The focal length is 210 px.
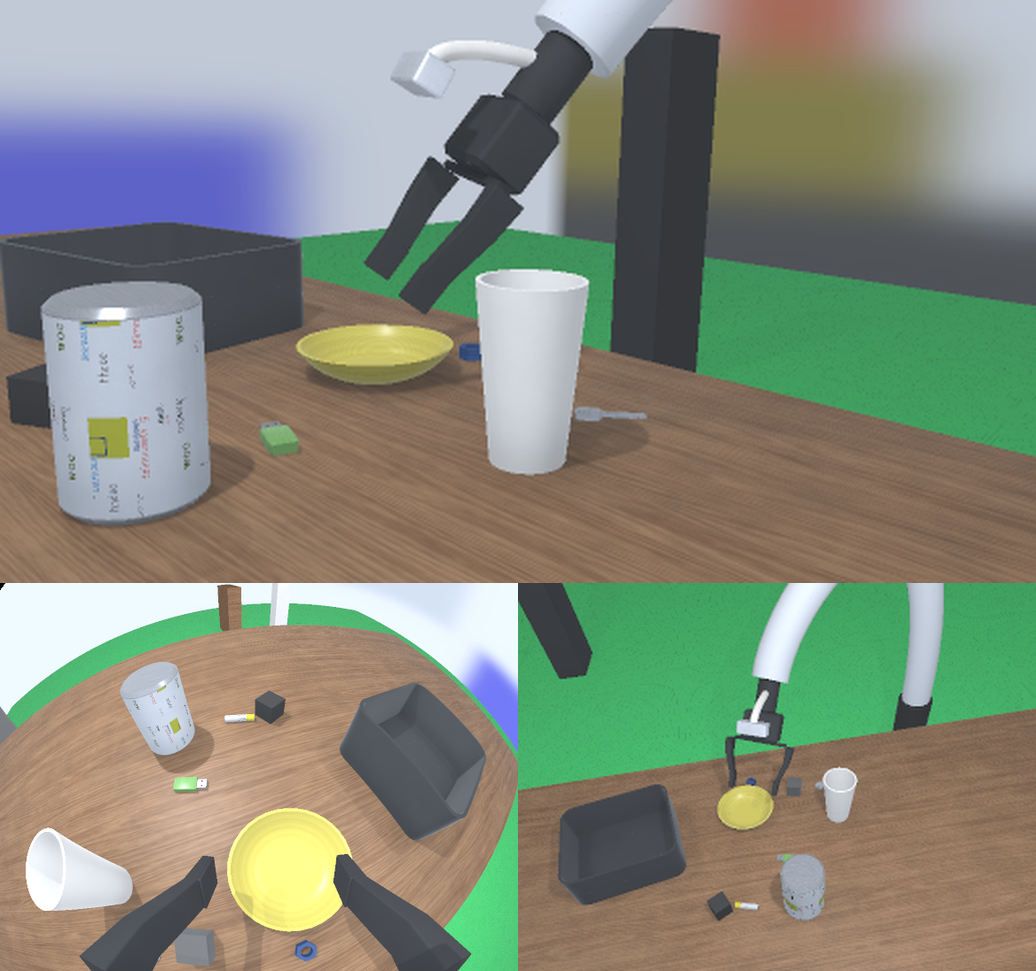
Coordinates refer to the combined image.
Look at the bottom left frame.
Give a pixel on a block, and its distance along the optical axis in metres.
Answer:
(195,947), 0.129 metres

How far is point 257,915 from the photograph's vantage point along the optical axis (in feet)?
0.504

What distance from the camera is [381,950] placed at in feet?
0.457

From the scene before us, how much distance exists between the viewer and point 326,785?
0.248 m

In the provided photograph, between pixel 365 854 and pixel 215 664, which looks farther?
pixel 215 664

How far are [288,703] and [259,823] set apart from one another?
0.721 feet

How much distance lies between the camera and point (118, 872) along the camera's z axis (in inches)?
6.32

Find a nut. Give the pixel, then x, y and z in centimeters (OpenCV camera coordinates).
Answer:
[307, 955], at (4.5, 17.4, 14.3)

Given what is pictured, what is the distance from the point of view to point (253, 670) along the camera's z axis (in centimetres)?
38.6

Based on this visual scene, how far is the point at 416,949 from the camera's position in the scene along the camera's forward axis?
0.134ft

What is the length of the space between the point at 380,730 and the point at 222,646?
1.497ft

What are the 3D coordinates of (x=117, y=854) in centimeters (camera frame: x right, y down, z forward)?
(-17.3, 9.2, 19.6)

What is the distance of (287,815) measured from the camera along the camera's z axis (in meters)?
0.206

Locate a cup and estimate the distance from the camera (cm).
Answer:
(78,875), 9.9 cm

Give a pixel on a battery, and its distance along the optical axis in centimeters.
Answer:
(239, 718), 29.5 centimeters

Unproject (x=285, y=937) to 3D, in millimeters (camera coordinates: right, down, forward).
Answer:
(25, 159, 158)

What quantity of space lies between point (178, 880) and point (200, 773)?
0.133m

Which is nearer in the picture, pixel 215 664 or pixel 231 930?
pixel 231 930

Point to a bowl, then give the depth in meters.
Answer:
[286, 869], 0.192 meters

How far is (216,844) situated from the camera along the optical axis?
21.0 cm

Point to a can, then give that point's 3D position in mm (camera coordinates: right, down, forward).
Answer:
(159, 707), at (-110, -77, 200)

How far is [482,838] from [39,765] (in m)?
0.889

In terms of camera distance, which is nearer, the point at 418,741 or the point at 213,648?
the point at 418,741
